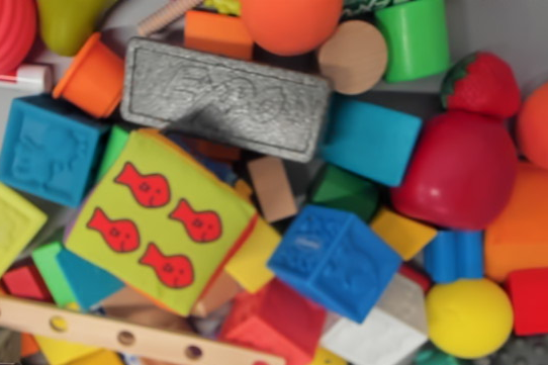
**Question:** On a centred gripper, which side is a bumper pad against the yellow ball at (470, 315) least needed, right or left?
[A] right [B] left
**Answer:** B

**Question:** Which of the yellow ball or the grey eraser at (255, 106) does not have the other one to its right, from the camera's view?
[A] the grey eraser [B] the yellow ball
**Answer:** B

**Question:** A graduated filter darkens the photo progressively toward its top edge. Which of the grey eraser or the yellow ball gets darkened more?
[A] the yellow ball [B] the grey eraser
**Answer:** B

